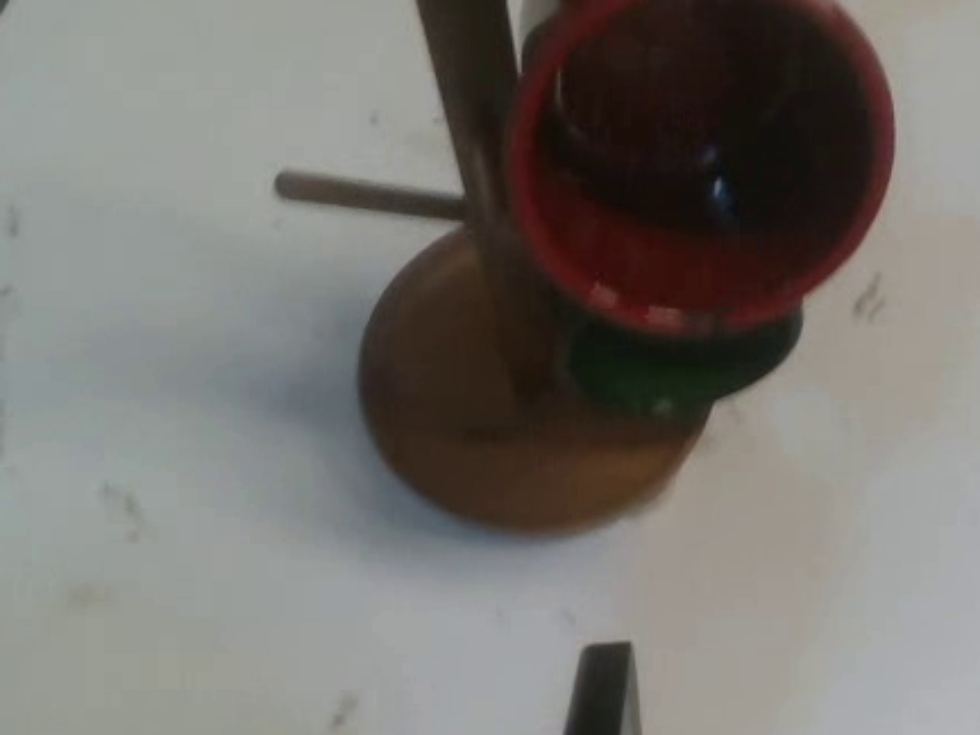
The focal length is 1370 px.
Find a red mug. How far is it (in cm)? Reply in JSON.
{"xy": [702, 134], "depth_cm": 42.3}
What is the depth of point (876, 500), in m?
0.570
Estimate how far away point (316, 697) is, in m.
0.534
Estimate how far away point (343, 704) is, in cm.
53.3
